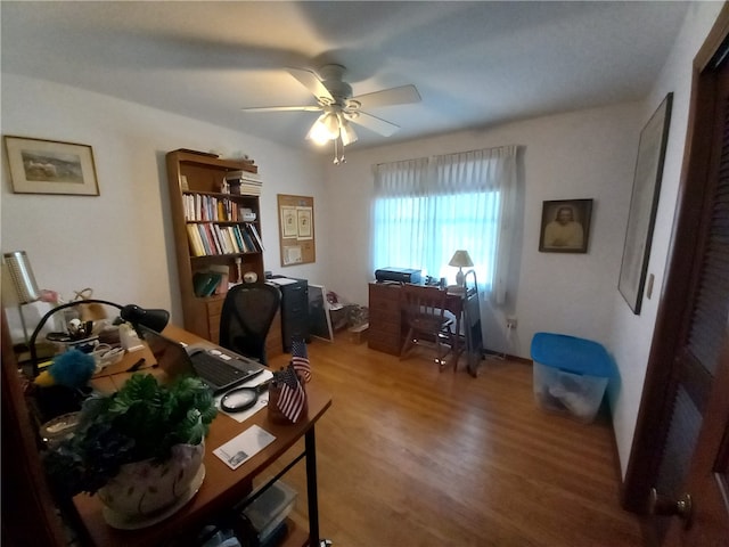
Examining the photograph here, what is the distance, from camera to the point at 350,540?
1.29 m

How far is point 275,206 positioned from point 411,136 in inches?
68.9

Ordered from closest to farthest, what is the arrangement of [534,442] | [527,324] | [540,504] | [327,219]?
[540,504] < [534,442] < [527,324] < [327,219]

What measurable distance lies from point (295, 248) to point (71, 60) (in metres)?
2.36

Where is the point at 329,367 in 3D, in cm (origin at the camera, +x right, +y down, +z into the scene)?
(-35, 95, 285)

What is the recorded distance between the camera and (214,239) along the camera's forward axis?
8.63ft

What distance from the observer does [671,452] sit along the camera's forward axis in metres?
1.17

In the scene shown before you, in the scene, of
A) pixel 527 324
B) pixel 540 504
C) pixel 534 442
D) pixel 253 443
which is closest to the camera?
pixel 253 443

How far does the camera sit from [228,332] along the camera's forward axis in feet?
6.17

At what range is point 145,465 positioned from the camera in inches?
22.2

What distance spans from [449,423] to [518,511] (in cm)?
66

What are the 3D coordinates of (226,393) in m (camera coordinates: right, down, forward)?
(-0.54, 0.47, 1.11)

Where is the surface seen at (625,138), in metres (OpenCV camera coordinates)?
(2.07, -1.07, 2.24)

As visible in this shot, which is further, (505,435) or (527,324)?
(527,324)

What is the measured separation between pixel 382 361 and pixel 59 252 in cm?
273

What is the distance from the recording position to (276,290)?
5.89 ft

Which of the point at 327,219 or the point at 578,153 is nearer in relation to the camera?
the point at 578,153

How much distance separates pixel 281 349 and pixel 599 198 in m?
3.31

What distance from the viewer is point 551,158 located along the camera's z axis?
2545 millimetres

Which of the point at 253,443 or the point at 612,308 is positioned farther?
the point at 612,308

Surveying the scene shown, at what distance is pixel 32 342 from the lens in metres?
1.04

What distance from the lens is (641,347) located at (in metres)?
1.48

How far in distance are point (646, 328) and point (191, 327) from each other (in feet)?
10.7
